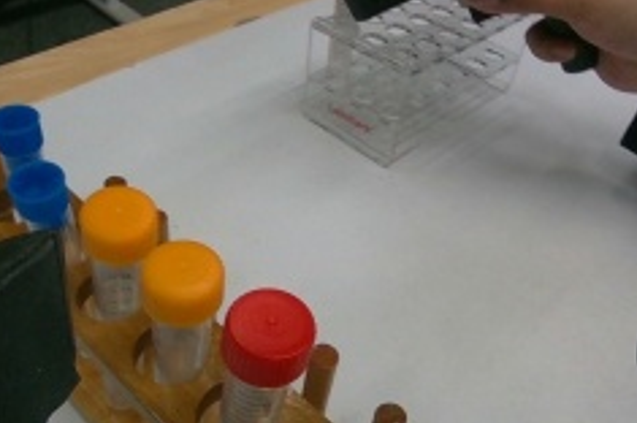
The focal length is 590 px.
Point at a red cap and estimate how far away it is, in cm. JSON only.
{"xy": [269, 326], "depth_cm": 13.1}
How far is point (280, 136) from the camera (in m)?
0.404
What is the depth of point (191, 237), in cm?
33.1
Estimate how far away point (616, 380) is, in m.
0.282
